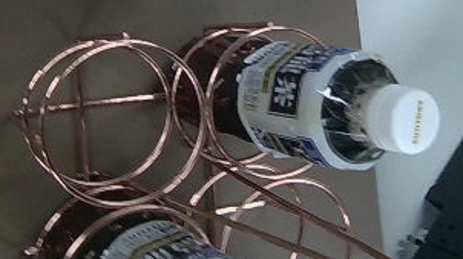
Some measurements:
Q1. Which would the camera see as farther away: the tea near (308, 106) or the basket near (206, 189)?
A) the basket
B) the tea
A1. A

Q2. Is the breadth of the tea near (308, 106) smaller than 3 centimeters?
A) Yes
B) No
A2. B

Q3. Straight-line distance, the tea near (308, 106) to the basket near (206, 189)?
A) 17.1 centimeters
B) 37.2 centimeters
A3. A

